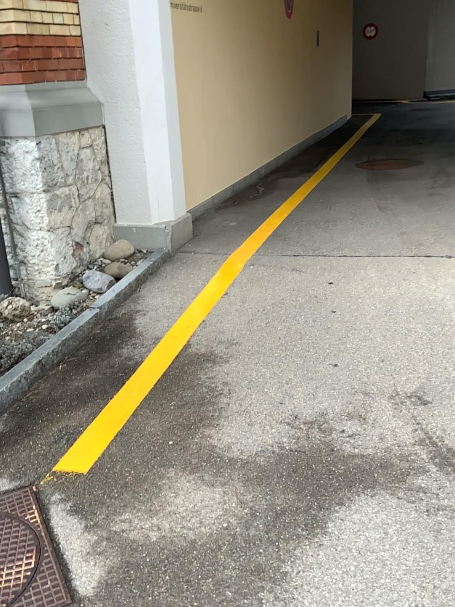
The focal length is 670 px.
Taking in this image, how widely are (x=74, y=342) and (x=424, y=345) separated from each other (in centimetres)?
191

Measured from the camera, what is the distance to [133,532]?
231cm

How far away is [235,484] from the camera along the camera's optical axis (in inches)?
99.2

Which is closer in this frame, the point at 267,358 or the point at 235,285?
the point at 267,358

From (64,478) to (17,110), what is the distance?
2.58 meters

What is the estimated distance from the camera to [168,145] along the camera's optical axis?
501 centimetres

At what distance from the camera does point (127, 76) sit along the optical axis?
189 inches

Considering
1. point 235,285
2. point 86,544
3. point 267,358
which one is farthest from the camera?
point 235,285

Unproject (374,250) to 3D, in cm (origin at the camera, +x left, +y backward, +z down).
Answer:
(-107, -490, -39)

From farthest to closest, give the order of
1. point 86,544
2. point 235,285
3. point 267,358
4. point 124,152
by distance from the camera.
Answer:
point 124,152 → point 235,285 → point 267,358 → point 86,544

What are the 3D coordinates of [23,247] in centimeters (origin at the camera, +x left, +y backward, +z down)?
(135, -443, -37)

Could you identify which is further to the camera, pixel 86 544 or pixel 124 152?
pixel 124 152

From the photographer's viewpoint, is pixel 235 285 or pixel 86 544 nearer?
pixel 86 544

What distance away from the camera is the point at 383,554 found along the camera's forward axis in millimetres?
2108

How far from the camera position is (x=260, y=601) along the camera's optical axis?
1.97 metres

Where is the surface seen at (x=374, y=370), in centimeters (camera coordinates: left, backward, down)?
(-71, -326, 33)

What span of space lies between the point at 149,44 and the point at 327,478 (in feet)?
11.3

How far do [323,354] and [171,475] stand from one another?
46.6 inches

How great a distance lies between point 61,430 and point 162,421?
451mm

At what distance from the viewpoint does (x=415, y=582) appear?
1.99 m

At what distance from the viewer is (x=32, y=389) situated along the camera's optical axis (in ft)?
10.9

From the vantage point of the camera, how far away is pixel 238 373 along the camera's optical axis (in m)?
3.34

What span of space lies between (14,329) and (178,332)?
0.98m
